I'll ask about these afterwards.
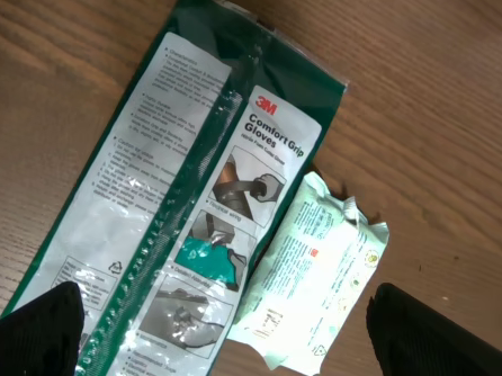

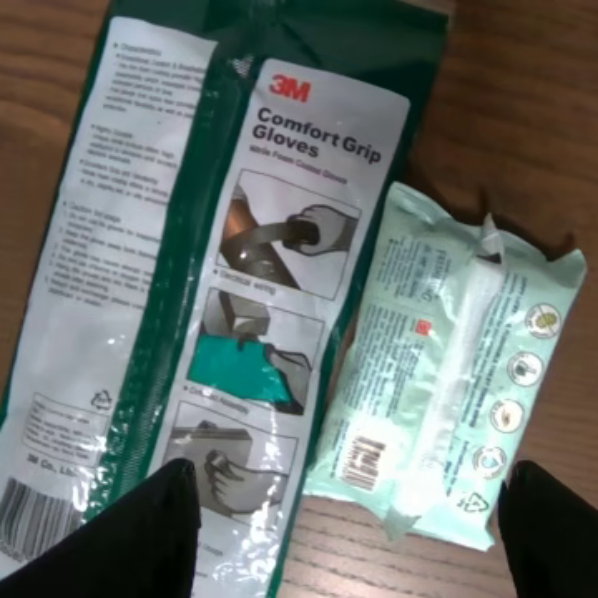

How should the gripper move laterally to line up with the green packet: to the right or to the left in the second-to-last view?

left

